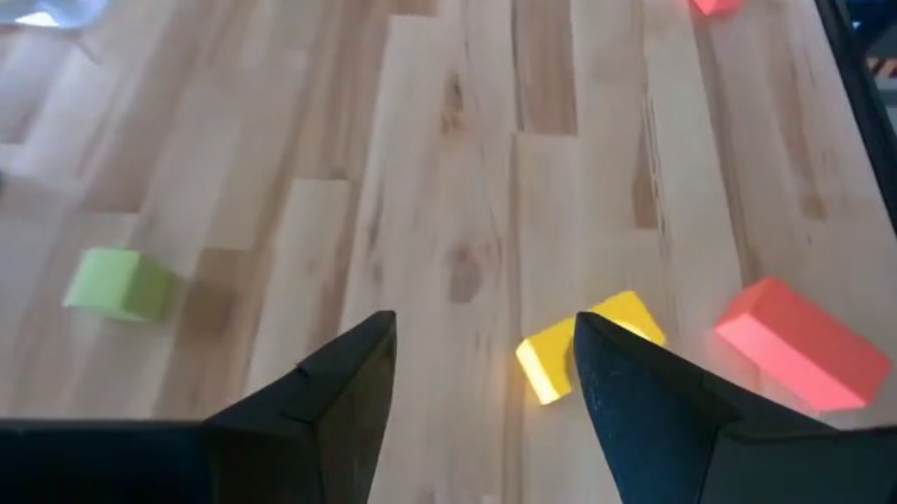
### Robot, how far forward along the gripper's pointing direction is the light green cube from your fingertips?
~10.6 cm

### does the gripper need to shift left to line up with the light green cube
yes

